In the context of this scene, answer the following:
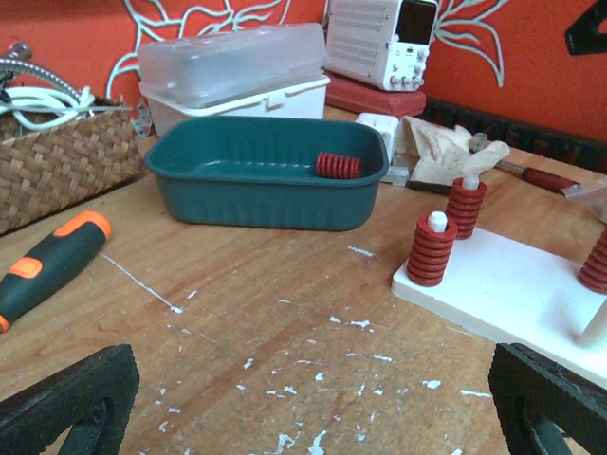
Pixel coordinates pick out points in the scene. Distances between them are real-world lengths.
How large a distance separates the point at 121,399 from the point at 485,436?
0.691 ft

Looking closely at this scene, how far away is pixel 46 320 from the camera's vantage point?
27.8cm

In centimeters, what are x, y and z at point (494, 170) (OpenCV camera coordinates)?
(25.4, -8.5, 50.5)

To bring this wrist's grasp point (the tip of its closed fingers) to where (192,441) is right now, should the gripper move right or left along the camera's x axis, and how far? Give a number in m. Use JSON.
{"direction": "left", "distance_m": 0.068}

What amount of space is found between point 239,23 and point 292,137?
1.077ft

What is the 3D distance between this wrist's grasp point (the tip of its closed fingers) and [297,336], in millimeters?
183

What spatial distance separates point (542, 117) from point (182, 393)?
26.32 inches

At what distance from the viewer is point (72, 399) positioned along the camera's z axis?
72 mm

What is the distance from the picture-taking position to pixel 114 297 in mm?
300

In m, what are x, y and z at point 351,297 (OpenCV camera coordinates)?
(0.034, 0.054, 0.306)

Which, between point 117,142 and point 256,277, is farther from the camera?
point 117,142

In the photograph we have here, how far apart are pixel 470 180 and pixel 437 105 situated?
0.426 m

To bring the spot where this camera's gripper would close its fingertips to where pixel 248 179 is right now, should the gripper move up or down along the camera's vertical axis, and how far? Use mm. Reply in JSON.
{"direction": "up", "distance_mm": 81}

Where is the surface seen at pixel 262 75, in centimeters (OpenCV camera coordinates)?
(-6.6, -21.7, 51.1)

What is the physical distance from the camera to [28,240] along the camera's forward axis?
0.356m

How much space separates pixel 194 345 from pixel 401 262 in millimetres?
193

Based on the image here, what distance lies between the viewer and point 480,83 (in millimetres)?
658

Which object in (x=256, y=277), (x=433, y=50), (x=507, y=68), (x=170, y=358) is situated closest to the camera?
(x=170, y=358)

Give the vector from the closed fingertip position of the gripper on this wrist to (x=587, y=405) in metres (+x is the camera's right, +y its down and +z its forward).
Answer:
(0.046, -0.004, -0.034)

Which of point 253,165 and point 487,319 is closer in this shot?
point 487,319

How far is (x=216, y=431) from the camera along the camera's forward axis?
21.5 cm

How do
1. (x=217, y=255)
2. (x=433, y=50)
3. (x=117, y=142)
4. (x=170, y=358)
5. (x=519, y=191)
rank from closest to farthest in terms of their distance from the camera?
(x=170, y=358), (x=217, y=255), (x=117, y=142), (x=519, y=191), (x=433, y=50)

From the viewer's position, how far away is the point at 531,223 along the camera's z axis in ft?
1.317

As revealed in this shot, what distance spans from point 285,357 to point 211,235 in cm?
16.3

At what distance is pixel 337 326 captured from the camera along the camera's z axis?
280mm

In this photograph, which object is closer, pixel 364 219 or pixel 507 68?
pixel 364 219

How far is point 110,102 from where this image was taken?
0.424 m
